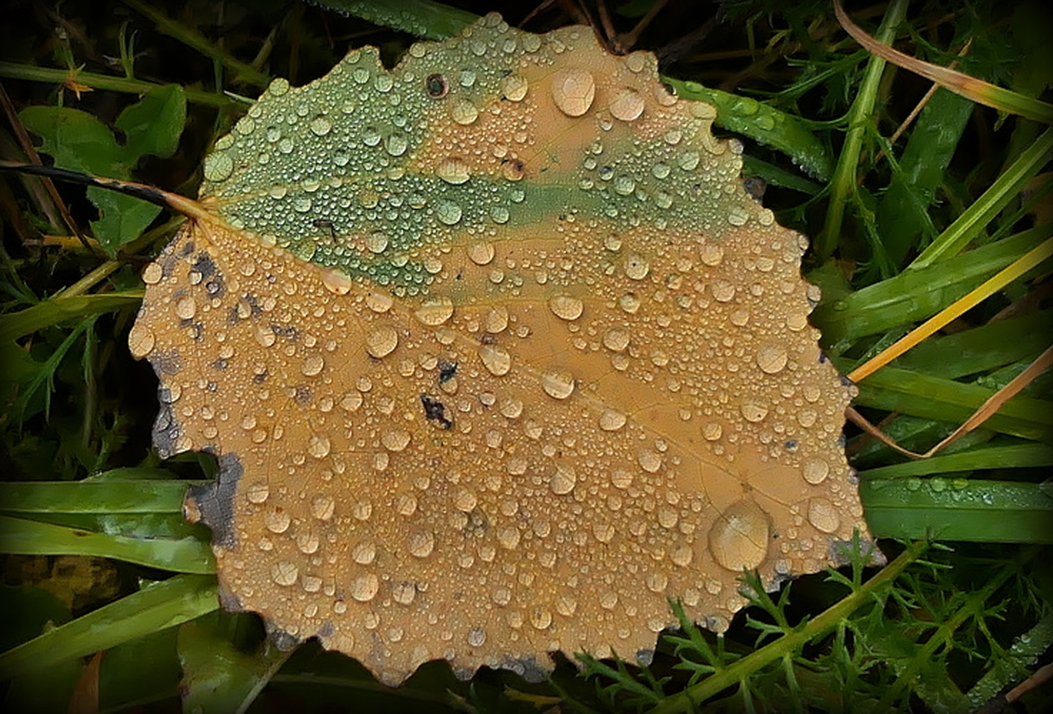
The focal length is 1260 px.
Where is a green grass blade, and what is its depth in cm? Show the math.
Location: (917, 292)
Edge pixels: (823, 332), (1052, 234)
Size in the image = sqrt((1052 - 823)**2 + (332 - 234)**2) = 249 px
Physical size ~ 2.0 cm
Distance from the camera = focal length * physical size / size in the image = 1260 * 2.0 / 249 = 10.1 cm
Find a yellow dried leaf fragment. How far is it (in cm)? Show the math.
Location: (496, 359)
Edge pixels: (170, 244), (856, 496)
Size in the image = sqrt((856 - 170)**2 + (496 - 244)**2) = 731 px
Physical size ~ 5.4 cm
Distance from the camera = focal length * physical size / size in the image = 1260 * 5.4 / 731 = 9.3 cm
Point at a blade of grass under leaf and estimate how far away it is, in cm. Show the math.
Location: (967, 461)
Edge pixels: (859, 474), (1052, 451)
Size in the image = sqrt((1052 - 859)**2 + (474 - 451)**2) = 194 px
Physical size ~ 1.6 cm
Distance from the camera = focal length * physical size / size in the image = 1260 * 1.6 / 194 = 10.4 cm
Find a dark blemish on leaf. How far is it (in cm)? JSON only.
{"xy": [220, 501], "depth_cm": 9.2}
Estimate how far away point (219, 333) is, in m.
0.094
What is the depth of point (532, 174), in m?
0.097
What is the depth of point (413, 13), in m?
0.112
